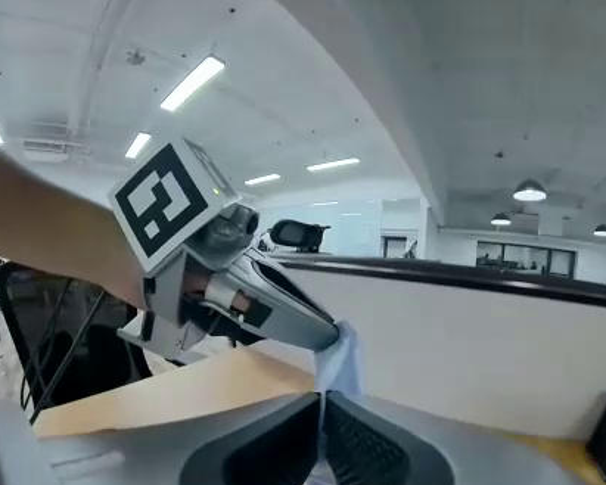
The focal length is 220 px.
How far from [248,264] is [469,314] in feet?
1.04

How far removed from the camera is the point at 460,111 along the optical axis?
2.76 meters

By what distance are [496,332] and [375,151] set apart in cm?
535.7

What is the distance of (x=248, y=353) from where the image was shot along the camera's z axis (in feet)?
1.72

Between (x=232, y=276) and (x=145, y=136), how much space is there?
4.52 m

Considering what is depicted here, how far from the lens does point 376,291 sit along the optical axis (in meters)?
0.36

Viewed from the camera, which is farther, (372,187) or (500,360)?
(372,187)

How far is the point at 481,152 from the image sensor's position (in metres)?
3.53

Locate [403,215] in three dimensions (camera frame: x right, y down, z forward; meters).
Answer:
(2.201, -0.643, 4.707)

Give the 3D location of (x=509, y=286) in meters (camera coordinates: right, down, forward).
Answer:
(0.294, 0.051, 0.239)

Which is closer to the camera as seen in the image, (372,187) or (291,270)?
(291,270)

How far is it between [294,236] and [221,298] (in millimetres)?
980

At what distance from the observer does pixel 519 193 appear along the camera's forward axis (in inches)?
99.66

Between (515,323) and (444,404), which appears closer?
(515,323)

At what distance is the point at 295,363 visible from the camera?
1.512 ft

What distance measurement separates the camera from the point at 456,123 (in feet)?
9.80

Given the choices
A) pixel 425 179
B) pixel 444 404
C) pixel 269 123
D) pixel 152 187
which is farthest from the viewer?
pixel 269 123

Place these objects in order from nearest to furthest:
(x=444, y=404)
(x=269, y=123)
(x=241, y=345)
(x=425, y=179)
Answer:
(x=444, y=404) < (x=241, y=345) < (x=425, y=179) < (x=269, y=123)

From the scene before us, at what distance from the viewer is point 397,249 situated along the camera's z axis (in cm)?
472.8

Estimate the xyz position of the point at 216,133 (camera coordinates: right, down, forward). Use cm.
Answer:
(-189.8, -241.6, 469.4)

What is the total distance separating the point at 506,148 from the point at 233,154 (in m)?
5.95

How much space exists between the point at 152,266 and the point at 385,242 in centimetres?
515.7

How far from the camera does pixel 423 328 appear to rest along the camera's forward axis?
306 mm
